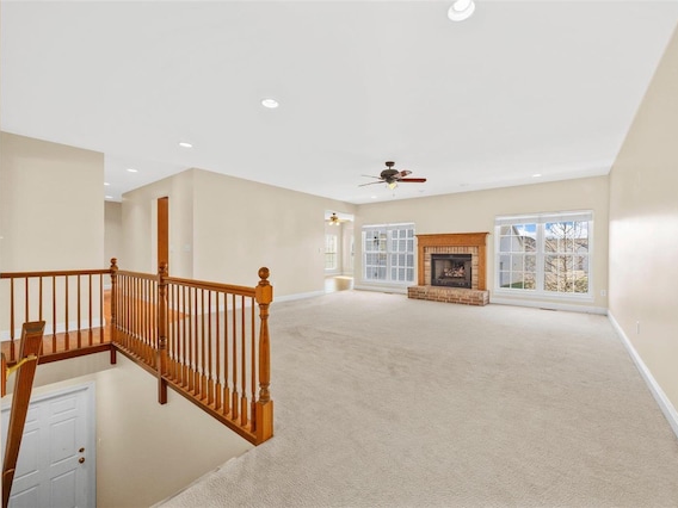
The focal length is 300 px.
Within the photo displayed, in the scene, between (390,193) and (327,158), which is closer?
(327,158)

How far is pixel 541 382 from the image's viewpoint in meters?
2.66

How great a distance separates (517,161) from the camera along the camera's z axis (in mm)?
4690

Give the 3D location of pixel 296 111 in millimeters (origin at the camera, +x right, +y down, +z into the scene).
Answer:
(-435, -1515, 3164)

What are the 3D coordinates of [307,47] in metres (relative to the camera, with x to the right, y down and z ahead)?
(-0.22, -1.51, 2.17)

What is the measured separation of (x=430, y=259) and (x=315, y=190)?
11.3 feet

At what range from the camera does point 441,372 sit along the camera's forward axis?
9.59ft

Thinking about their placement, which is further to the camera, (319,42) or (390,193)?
(390,193)

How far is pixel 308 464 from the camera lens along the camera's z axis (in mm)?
1734

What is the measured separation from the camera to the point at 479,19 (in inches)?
73.0

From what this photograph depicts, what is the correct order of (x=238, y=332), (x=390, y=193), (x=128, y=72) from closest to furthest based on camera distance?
(x=128, y=72) < (x=238, y=332) < (x=390, y=193)

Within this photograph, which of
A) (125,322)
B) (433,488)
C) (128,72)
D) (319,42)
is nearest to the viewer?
(433,488)

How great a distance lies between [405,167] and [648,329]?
3.74m

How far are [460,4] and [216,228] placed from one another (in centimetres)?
518

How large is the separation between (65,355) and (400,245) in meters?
7.18

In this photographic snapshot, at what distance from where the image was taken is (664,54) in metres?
2.08

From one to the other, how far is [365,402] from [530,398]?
53.6 inches

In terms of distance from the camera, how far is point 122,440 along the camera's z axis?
3.65 m

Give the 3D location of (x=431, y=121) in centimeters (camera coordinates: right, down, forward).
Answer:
(106, -151, 330)

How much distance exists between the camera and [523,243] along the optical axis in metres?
6.43

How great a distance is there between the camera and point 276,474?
168 cm

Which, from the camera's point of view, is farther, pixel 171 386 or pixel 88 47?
pixel 171 386

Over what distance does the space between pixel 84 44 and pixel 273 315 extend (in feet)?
14.3
